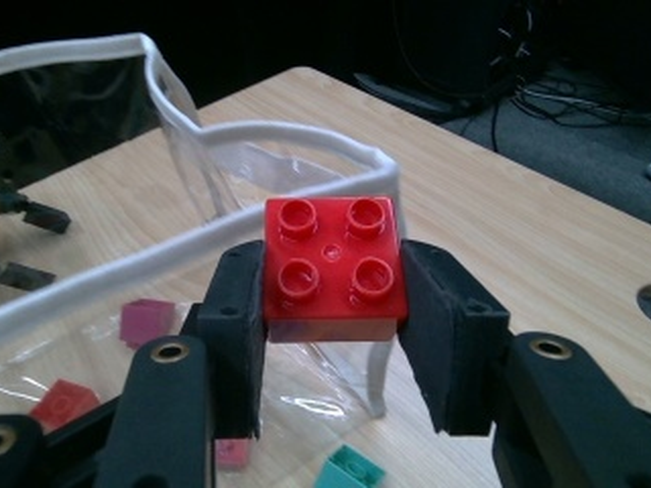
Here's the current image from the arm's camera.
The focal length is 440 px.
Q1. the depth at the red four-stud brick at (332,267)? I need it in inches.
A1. 4.1

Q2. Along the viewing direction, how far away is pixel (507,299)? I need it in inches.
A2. 14.7

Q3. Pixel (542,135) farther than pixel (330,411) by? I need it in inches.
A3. 52.4

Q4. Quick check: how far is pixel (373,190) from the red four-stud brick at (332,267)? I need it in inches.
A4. 2.5

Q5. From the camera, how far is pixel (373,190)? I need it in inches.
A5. 6.3

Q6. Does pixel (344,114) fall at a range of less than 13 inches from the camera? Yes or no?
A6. no

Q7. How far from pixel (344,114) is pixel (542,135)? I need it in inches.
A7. 52.0

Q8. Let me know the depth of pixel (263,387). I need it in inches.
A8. 12.6

